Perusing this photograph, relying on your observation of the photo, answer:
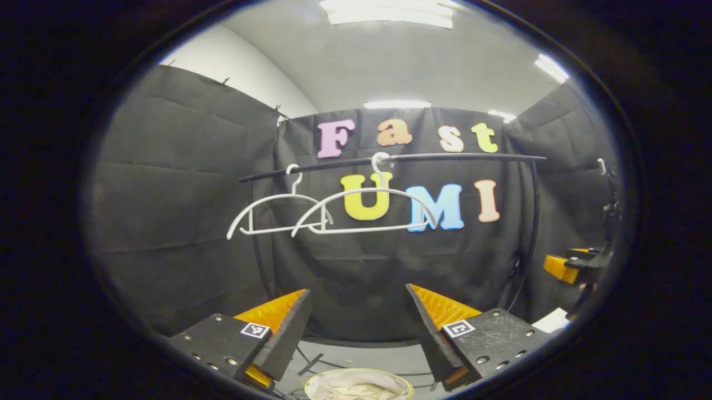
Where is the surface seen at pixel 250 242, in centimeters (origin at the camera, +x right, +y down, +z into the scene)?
(-68.6, 29.1, 96.3)

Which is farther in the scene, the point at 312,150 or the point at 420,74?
the point at 420,74

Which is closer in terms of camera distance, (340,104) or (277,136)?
(277,136)

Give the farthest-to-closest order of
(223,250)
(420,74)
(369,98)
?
1. (369,98)
2. (420,74)
3. (223,250)

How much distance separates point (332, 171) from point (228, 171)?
2.245 feet

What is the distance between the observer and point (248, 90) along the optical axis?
1.091 meters

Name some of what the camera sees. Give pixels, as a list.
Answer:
- laundry hamper (359, 383)
- rail (415, 157)

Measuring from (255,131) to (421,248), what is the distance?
146.2cm

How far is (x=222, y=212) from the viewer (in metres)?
0.819

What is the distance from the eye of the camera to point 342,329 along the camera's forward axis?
0.894m

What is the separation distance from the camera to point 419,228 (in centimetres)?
90.4

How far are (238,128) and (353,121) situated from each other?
2.735ft

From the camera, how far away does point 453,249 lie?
86.3cm

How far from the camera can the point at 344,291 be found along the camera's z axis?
0.921m

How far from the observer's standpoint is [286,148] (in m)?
1.157

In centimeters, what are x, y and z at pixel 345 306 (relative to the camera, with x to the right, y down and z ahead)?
(-7.3, 72.1, 91.1)

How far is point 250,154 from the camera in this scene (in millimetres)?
1052

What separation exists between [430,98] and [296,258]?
2.761 metres
